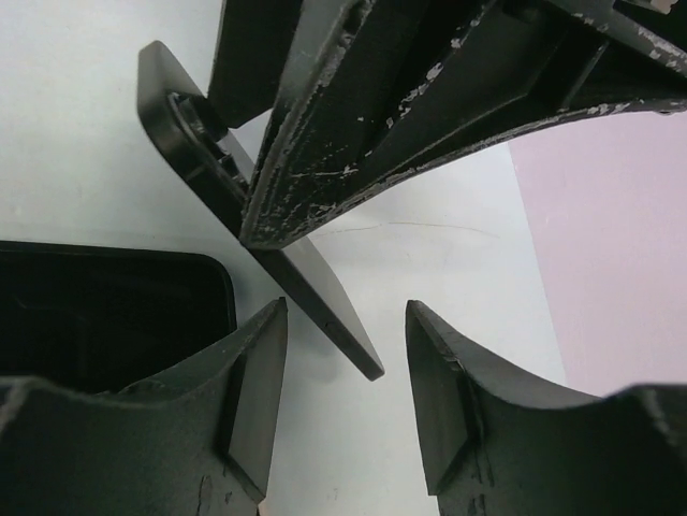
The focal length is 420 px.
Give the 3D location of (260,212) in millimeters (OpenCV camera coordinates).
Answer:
(-21, -12, 100)

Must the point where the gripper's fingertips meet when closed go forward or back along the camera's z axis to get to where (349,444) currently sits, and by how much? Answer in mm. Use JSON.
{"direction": "forward", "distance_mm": 71}

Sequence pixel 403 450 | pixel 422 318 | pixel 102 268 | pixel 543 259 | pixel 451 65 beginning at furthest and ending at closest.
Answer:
pixel 543 259
pixel 403 450
pixel 102 268
pixel 422 318
pixel 451 65

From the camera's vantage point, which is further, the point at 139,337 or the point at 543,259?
the point at 543,259

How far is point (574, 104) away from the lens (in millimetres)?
97

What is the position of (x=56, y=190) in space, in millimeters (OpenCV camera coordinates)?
(-107, -26, 152)

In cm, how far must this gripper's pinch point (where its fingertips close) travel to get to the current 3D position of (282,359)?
2.8

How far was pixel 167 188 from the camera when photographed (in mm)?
185

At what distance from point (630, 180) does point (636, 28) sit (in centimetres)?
41.2

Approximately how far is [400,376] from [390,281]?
0.063 meters

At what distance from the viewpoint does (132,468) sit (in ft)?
0.166

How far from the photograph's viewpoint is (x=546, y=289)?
0.476 metres

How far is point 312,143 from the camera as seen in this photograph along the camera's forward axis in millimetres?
89

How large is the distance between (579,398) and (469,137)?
2.44 inches

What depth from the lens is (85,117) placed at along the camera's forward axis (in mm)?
167

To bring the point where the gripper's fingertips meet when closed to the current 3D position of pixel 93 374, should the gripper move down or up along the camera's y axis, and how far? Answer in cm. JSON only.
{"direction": "down", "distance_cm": 2.1}

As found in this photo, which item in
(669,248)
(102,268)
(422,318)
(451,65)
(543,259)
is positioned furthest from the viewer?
(543,259)

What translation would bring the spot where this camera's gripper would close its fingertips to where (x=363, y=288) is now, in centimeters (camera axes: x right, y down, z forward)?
(1.1, 0.0, 11.3)

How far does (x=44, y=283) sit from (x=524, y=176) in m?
0.492

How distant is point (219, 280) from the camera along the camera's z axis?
0.181 m

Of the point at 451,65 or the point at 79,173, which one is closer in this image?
the point at 451,65

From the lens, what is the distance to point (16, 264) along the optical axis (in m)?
0.130

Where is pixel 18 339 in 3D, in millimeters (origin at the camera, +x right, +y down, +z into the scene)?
(-100, 24, 125)

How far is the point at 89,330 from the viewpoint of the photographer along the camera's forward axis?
5.50 inches

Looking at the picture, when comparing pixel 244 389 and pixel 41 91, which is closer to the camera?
pixel 244 389

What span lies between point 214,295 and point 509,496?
143mm

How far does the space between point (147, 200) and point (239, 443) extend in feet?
0.416
